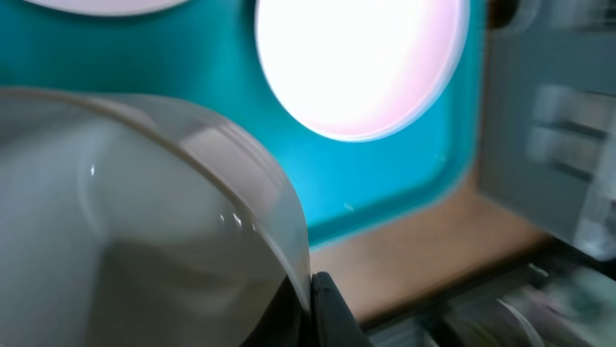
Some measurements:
(1) Is the distance from the camera to point (131, 48) smaller than the distance from the camera to point (442, 240)? Return JSON.
Solution: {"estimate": true}
(2) Is the distance from the camera to point (543, 309) smaller than the distance from the camera to point (510, 147)? Return JSON.
Solution: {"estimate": false}
